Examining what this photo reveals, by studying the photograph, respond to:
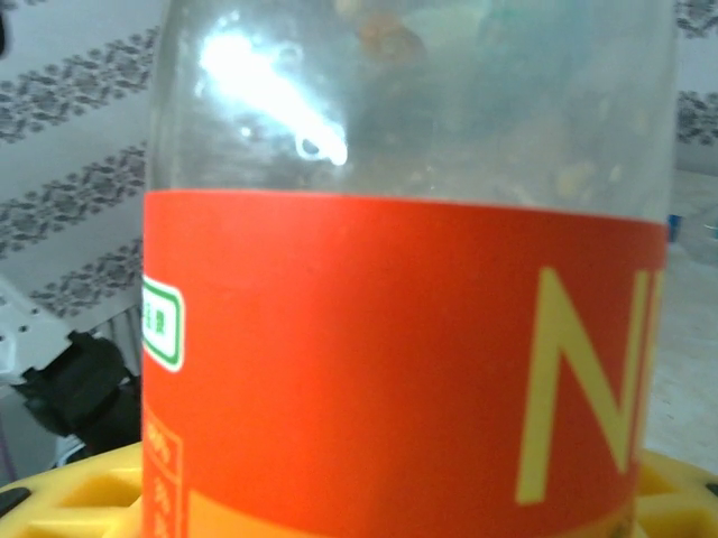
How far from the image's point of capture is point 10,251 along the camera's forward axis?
639 millimetres

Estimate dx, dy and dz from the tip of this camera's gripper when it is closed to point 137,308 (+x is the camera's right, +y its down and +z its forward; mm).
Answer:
(-385, 25, 667)

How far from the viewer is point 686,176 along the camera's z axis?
59.4cm

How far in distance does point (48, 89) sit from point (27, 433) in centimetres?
46.6

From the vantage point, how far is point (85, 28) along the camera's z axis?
0.590 m

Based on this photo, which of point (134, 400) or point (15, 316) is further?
point (134, 400)

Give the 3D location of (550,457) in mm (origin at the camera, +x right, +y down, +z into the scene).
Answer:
(20, 19, 46)

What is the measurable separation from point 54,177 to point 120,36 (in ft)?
0.731

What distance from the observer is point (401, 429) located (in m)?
0.046

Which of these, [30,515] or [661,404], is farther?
[661,404]

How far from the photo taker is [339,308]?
4.5cm

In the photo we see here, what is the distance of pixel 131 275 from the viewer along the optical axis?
0.747 meters

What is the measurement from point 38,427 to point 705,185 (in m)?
0.939

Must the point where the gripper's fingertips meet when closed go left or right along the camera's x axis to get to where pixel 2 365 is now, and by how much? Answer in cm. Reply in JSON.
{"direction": "left", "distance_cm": 31.6}

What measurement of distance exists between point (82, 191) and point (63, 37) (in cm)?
20.7

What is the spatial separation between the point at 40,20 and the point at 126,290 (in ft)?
1.318

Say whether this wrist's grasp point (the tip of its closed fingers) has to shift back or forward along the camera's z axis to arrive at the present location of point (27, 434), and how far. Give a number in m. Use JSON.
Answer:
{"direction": "forward", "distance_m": 0.491}

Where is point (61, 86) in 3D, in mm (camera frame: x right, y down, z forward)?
(-410, -257, 599)

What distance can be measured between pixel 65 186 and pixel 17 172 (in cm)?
5.8

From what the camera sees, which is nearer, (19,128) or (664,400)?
(664,400)

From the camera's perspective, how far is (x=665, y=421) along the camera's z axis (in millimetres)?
347

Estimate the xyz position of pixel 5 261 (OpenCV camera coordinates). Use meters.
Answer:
(-0.519, -0.018, 0.640)

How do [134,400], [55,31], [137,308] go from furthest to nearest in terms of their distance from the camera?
[137,308] → [55,31] → [134,400]

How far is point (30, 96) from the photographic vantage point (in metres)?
0.585

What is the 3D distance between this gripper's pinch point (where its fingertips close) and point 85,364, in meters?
0.429

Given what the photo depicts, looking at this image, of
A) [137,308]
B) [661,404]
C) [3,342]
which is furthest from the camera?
[137,308]

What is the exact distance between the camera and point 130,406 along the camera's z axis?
0.476 metres
